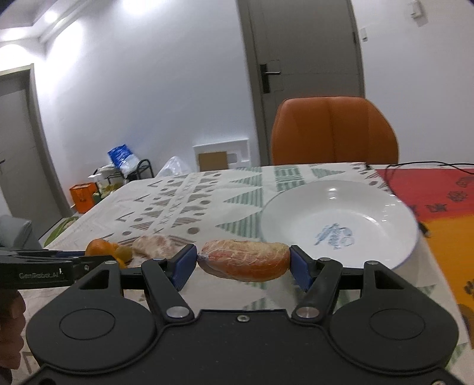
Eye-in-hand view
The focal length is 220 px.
How long is the wrapped pomelo wedge at pixel x=244, y=261 please? Tell me briefly.
Best guess, 5.3 centimeters.
I want to know how far the orange chair at pixel x=335, y=130 is from the camera. Tell me briefly.
The orange chair at pixel x=335, y=130 sits about 73.6 centimeters away.
Depth of the red mat at pixel x=430, y=189 from the viewer? Tell me briefly.
It's roughly 34.2 centimeters from the lens.
Tell me how far into the scene the white plate at pixel x=385, y=204 sits, measured from the camera. Tell me briefly.
Roughly 27.3 centimeters.
Between the red mat at pixel x=430, y=189 and the white plate at pixel x=385, y=204, what's the distance? Tell me briefly.
It's about 20.0 centimeters.
